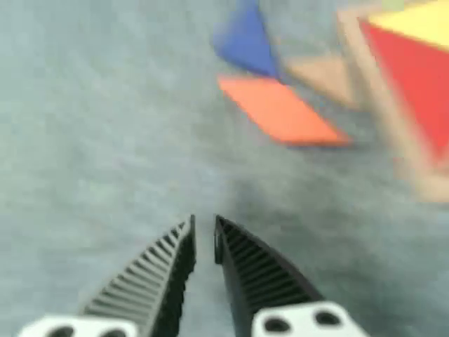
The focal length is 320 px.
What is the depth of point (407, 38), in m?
0.163
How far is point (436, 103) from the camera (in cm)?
15.0
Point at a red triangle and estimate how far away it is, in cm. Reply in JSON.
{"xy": [415, 66], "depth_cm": 15.7}
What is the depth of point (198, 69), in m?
0.180
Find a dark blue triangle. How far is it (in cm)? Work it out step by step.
Position in the image: (243, 45)
Endpoints: (218, 55), (268, 39)
Span in pixels = √((268 − 218)² + (55 − 39)²) = 52 px
Actual span ≈ 2.9 cm
Distance from the camera = focal length × actual span / span in pixels = 320 × 2.9 / 52 = 17.8 cm
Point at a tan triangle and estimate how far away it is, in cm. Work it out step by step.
Position in the image: (323, 73)
Endpoints: (318, 91), (339, 55)
Span in pixels = √((339 − 318)² + (91 − 55)²) = 42 px
Actual span ≈ 2.1 cm
Distance from the camera = focal length × actual span / span in pixels = 320 × 2.1 / 42 = 16.0 cm
